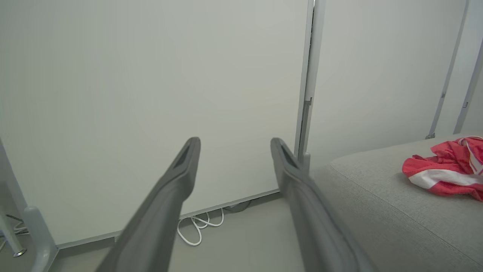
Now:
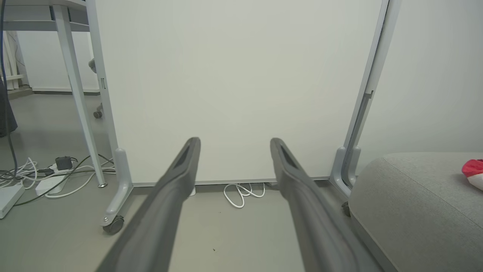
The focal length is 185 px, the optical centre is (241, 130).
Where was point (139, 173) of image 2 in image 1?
[63, 231]
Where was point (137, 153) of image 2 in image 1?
[55, 208]
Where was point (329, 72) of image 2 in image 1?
[268, 85]
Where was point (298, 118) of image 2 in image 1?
[245, 135]
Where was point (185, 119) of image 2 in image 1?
[112, 156]
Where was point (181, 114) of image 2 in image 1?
[105, 152]
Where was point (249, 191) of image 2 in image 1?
[207, 221]
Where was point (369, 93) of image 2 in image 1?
[308, 100]
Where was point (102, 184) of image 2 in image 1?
[18, 252]
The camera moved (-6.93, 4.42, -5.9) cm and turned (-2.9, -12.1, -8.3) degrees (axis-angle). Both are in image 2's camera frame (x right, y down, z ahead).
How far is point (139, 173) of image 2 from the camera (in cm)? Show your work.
Same point in image 1: (63, 231)
Lens distortion: too large to triangulate
Depth ≈ 76.6 cm
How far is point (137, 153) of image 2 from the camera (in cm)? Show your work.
Same point in image 1: (55, 208)
Lens distortion: too large to triangulate
Depth ≈ 73.2 cm
